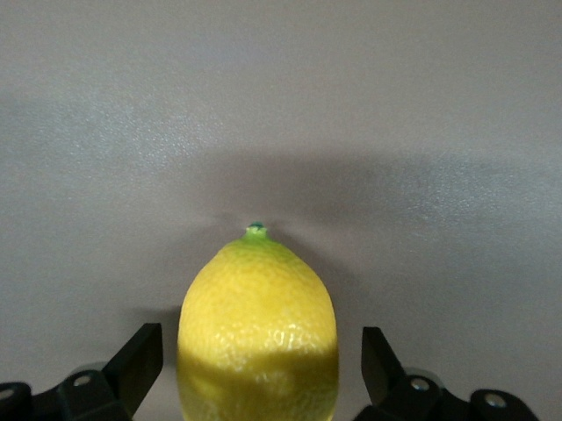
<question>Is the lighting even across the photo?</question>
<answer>No, there are soft shadows and some brighter patches.</answer>
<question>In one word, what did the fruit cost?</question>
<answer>Unknown</answer>
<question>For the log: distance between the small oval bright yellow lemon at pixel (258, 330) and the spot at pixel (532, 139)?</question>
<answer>Roughly 15.4 cm.</answer>
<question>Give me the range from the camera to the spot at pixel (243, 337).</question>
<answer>Roughly 10.8 cm.</answer>
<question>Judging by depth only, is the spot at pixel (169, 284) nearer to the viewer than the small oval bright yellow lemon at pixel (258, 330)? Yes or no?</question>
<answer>No.</answer>
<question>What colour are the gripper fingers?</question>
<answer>The gripper fingers are black.</answer>
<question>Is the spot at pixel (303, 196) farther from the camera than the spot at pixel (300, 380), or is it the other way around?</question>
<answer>The spot at pixel (303, 196).</answer>
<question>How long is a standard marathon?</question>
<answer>About 42.2 kilometres</answer>
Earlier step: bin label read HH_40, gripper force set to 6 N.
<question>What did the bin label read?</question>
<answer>It read HH_40</answer>
